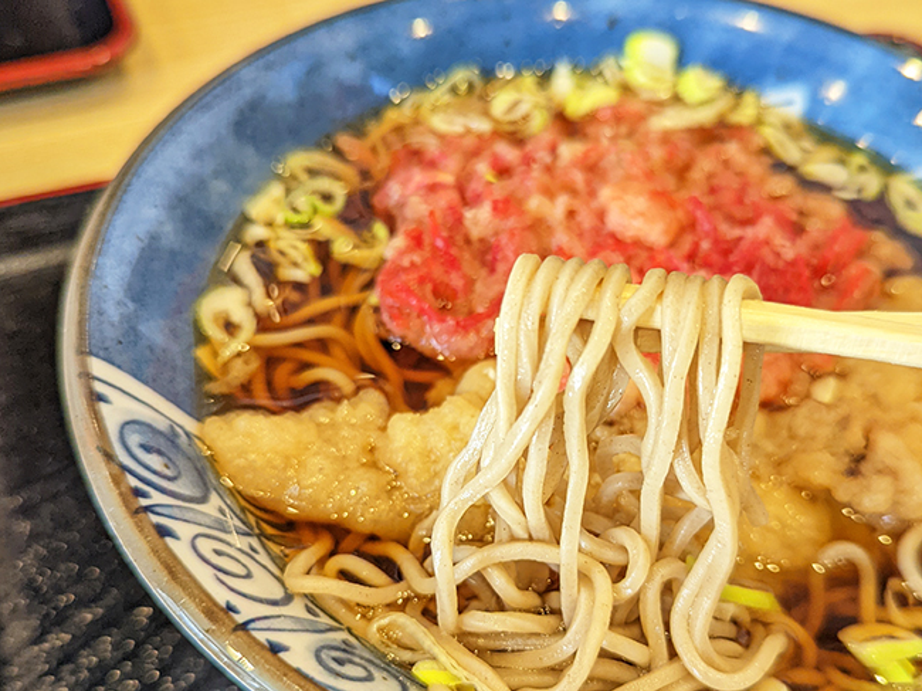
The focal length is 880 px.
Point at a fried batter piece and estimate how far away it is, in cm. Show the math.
Position in the image: (348, 456)
Opposite edges: (220, 470), (467, 439)
Apparent size = sqrt((467 - 220)^2 + (470 - 439)^2) = 249 px
Real size ≈ 5.0 cm
Depth = focal length * real size / apparent size = 880 * 5.0 / 249 = 17.7 cm
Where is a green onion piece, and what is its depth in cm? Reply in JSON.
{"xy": [885, 650], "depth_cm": 16.5}
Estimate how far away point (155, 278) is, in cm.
18.7
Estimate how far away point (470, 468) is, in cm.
15.4
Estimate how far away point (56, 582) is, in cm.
16.9
